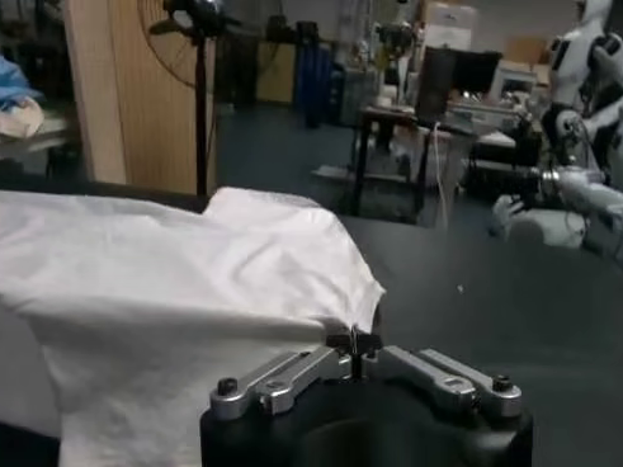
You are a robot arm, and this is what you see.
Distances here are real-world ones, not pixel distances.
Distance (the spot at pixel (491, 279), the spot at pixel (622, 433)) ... 23 centimeters.
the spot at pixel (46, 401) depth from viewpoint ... 25 centimeters.
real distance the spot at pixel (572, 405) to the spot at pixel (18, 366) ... 41 centimeters.
